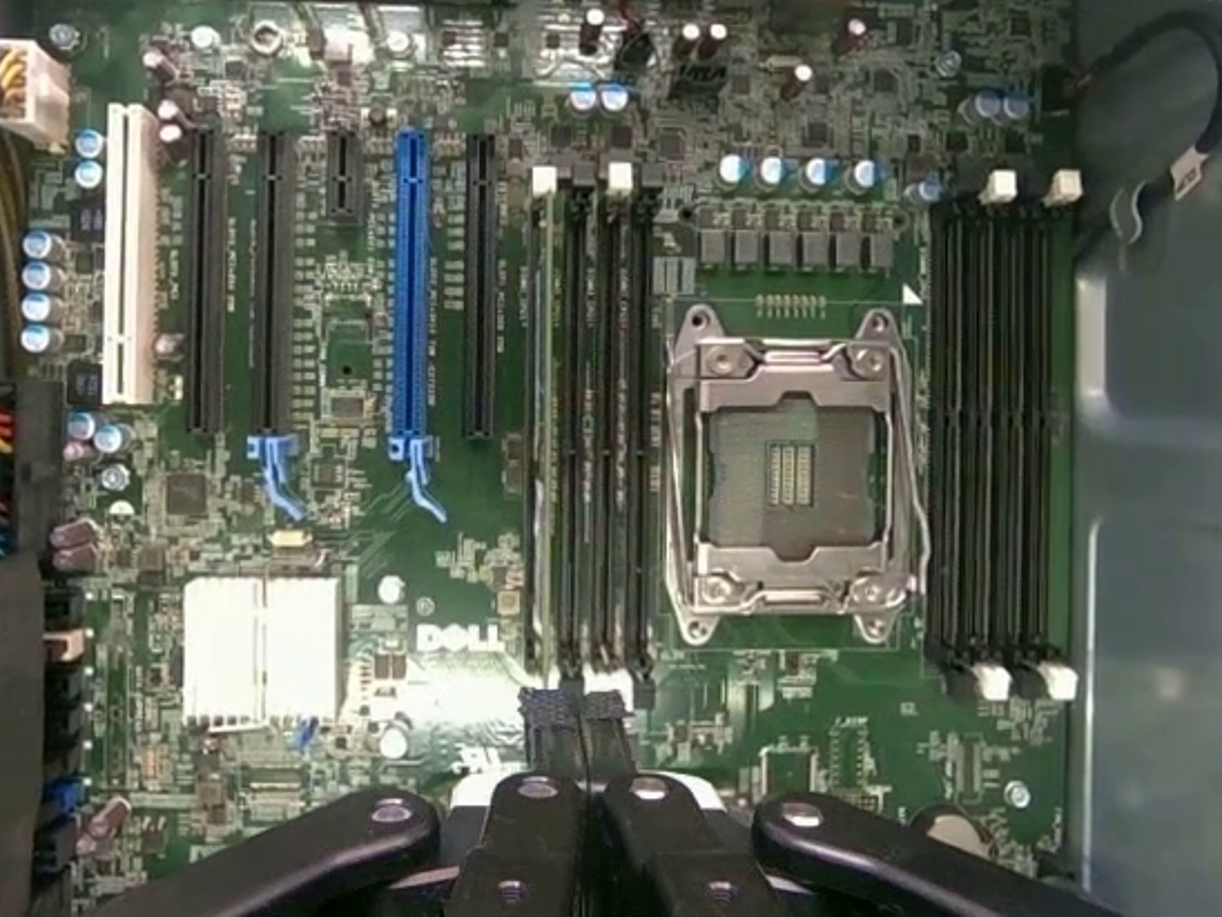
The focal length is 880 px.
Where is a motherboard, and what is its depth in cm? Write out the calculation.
Position in the image: (569, 338)
Edges: (64, 450), (1070, 417)
Apparent size = √((1070 − 64)² + (450 − 417)²) = 1007 px
Physical size ≈ 30.7 cm
Distance from the camera = focal length × physical size ÷ apparent size = 880 × 30.7 ÷ 1007 = 26.8 cm
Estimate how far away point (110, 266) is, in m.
0.251
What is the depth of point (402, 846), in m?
0.086
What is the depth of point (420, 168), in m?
0.260
